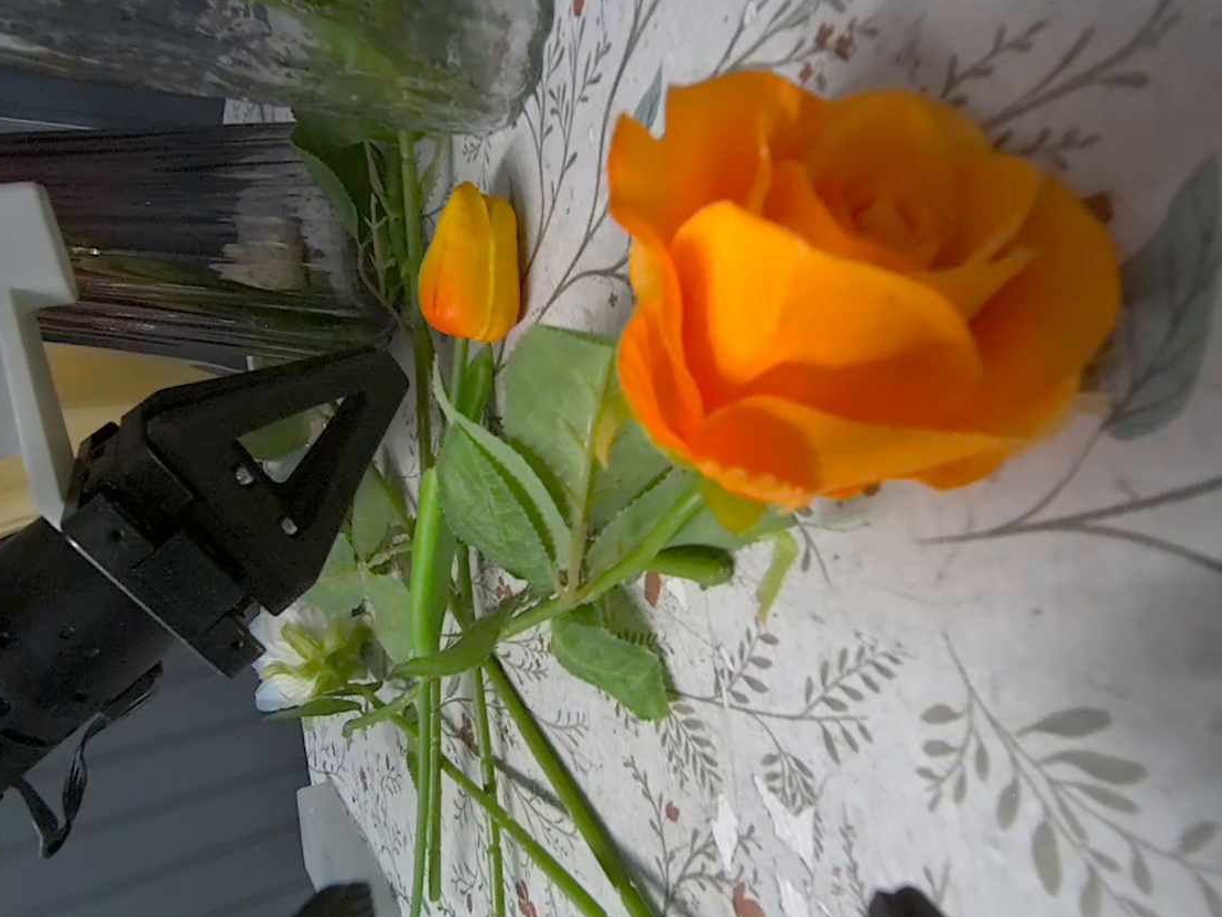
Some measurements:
Input: 2 cm of clearance, enough for the orange tulip at (469, 265)? Yes or no?
Output: No.
